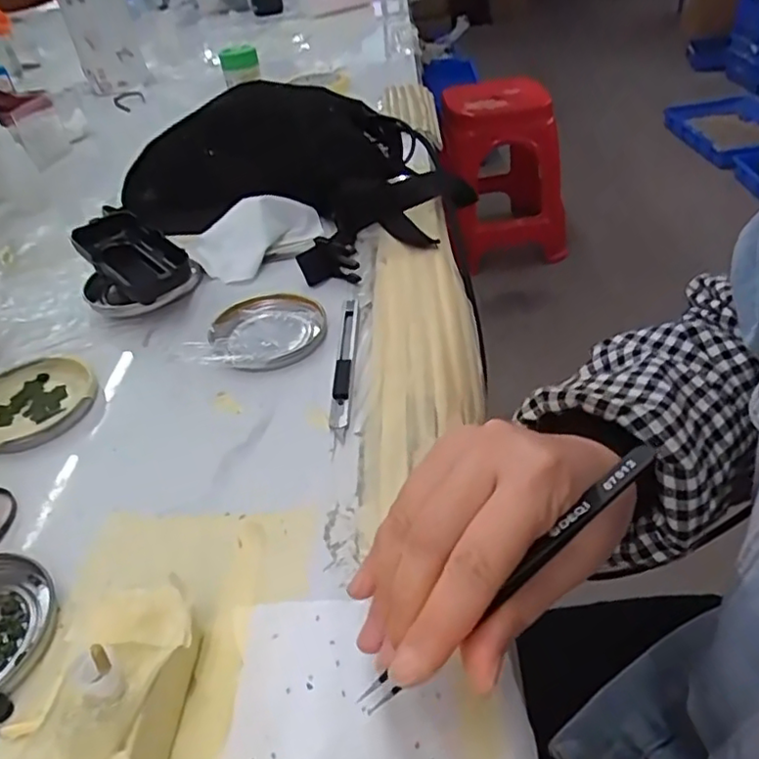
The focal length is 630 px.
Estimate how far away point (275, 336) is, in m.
0.42
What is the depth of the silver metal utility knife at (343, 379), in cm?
40.2
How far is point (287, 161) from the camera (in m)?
0.52
